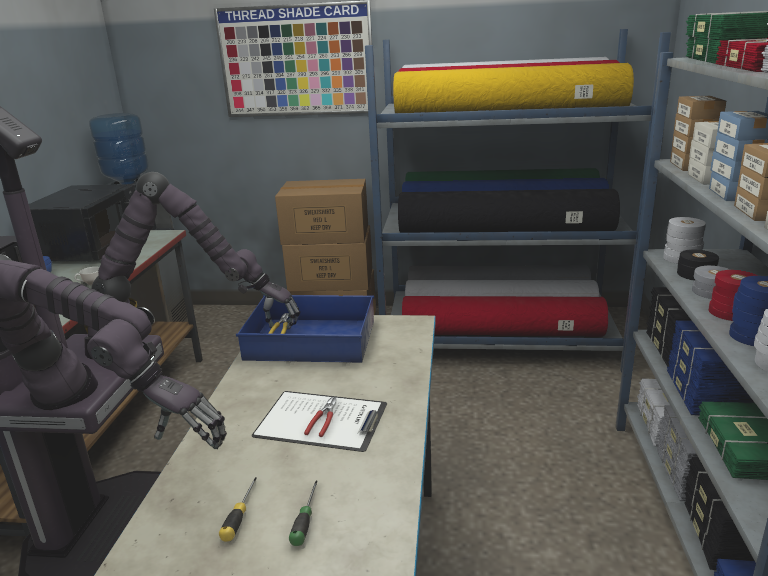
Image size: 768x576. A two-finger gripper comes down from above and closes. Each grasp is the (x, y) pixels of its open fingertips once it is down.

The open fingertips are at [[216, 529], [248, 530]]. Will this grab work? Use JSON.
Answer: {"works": true}

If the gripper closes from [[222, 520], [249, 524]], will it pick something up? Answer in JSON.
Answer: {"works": true}

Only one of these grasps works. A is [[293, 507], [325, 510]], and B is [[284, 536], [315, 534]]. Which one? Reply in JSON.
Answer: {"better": "B", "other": "slips"}

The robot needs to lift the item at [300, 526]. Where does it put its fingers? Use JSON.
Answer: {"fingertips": [[284, 529], [319, 532]]}

